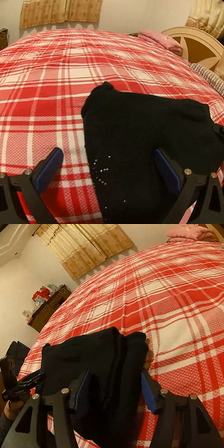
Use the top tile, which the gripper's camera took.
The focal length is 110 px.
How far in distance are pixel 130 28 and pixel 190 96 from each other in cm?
229.9

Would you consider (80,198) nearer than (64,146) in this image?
Yes

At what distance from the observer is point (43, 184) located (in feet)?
0.188

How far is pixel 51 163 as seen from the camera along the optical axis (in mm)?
76

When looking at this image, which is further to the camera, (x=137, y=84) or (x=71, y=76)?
(x=137, y=84)

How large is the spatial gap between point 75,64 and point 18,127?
198 mm

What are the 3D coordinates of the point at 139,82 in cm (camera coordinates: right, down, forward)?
(6.6, -7.0, 24.4)

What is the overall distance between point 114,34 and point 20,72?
1063 mm

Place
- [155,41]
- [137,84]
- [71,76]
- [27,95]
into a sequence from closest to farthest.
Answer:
[27,95] → [71,76] → [137,84] → [155,41]

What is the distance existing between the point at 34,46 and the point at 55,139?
0.460 m

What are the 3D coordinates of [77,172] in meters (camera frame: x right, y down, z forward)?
(-0.035, 0.064, 0.098)

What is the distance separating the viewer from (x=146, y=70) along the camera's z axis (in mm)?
318

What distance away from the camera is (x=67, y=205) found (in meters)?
0.071

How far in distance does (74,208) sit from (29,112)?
135 millimetres

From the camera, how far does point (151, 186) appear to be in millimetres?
82

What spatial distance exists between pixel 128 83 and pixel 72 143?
0.542 feet

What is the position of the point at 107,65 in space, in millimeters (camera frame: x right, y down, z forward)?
(-11, -121, 266)

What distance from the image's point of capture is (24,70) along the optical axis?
189mm

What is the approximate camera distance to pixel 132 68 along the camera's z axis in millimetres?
297

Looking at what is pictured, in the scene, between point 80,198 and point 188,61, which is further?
point 188,61

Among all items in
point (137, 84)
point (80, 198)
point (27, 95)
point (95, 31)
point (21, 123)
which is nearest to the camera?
point (80, 198)

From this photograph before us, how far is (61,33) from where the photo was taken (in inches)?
22.91

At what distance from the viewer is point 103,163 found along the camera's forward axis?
0.094 metres
